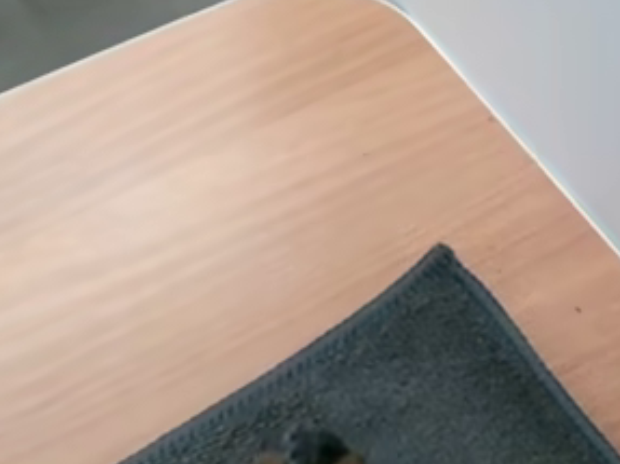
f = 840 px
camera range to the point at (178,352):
21.9 cm
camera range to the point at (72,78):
28.0 cm
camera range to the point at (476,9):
23.2 cm
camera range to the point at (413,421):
19.7 cm
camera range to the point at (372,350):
20.6 cm
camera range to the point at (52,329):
22.8 cm
